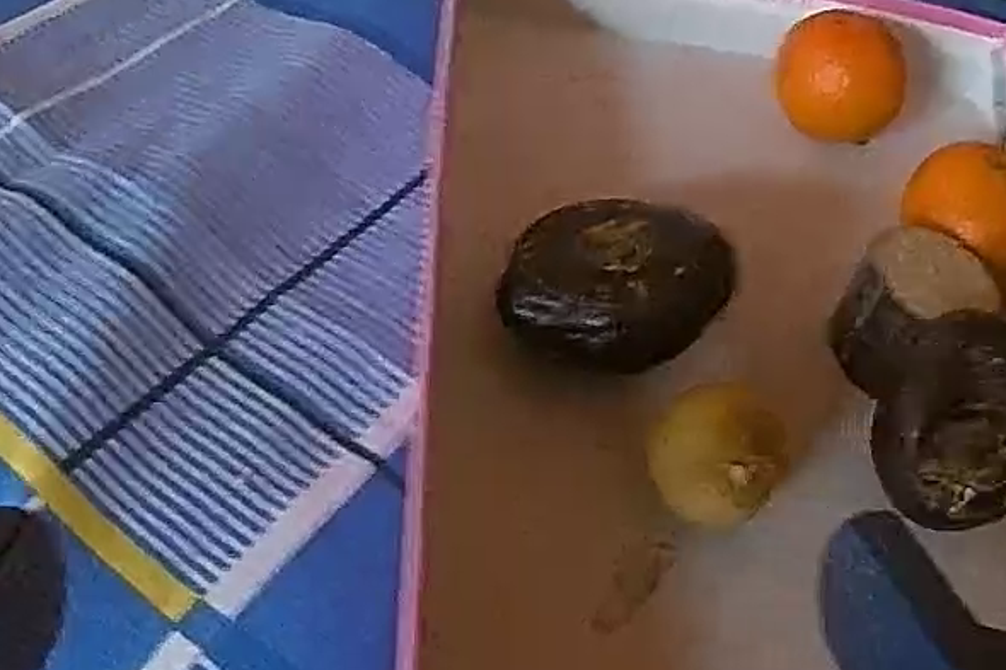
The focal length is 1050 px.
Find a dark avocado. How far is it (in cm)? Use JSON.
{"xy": [612, 283], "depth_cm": 20.3}
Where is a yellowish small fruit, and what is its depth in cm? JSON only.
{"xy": [718, 454], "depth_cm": 18.4}
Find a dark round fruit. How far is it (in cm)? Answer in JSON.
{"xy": [972, 421], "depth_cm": 17.7}
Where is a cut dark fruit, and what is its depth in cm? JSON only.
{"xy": [913, 307], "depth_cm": 20.8}
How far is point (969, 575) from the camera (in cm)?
19.1
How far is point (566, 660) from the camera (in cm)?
17.3
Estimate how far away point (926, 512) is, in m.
0.180
